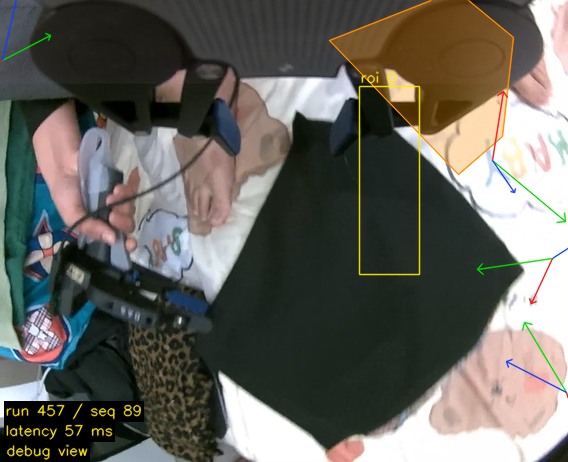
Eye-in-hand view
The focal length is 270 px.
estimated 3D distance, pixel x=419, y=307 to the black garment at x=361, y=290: 6.0 cm
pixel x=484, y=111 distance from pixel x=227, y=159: 29.8 cm
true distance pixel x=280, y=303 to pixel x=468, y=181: 22.9 cm
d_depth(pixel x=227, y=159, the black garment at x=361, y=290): 7.8 cm
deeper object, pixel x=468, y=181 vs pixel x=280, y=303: pixel x=280, y=303
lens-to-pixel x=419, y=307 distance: 20.9 cm
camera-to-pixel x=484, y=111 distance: 17.8 cm
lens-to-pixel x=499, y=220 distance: 17.9 cm
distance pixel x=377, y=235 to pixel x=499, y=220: 12.3 cm
